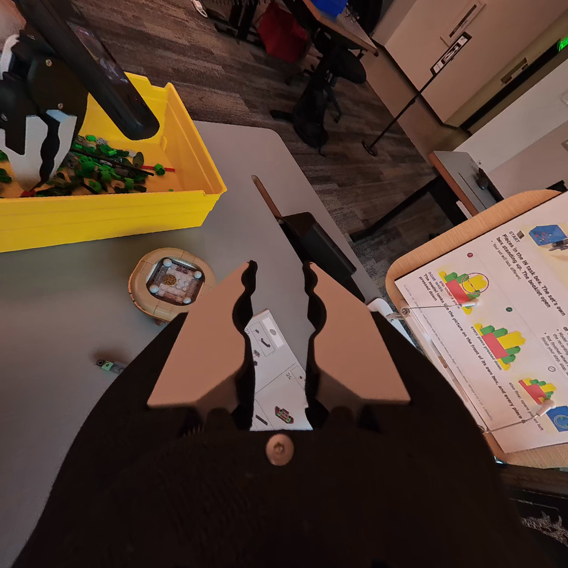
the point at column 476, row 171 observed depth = 5.2 feet.
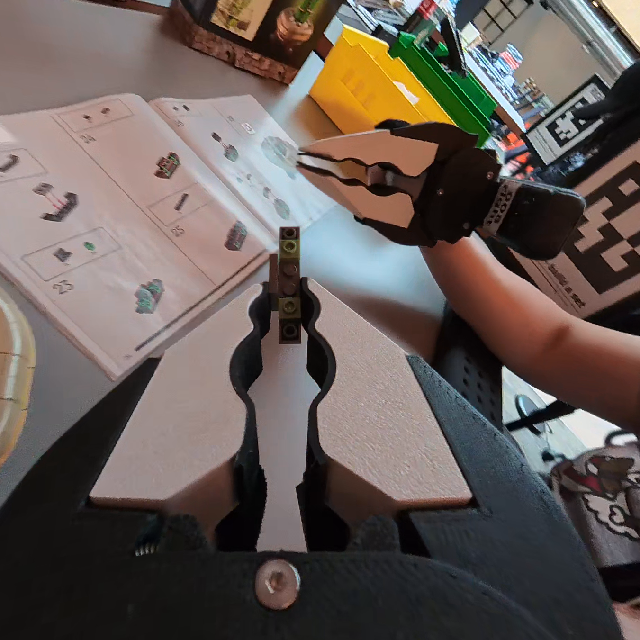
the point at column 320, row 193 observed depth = 1.5 feet.
